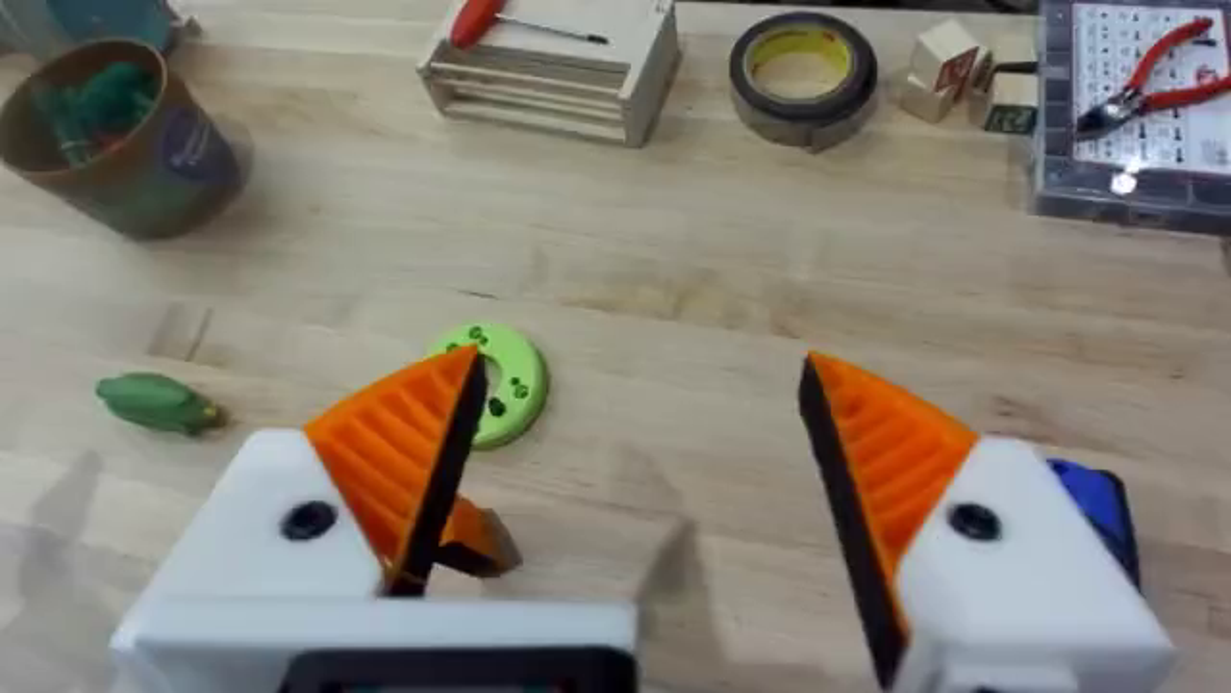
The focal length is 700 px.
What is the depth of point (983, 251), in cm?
47.8
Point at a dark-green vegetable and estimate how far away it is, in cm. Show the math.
Pixel: (154, 399)
Opposite edges: (99, 382), (223, 424)
Size in pixels = √((223 − 99)² + (424 − 382)²) = 131 px
Physical size ≈ 8.8 cm
Depth = focal length × physical size ÷ size in pixels = 700 × 8.8 ÷ 131 = 47.0 cm
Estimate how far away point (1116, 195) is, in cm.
44.7
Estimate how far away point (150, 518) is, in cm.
48.0
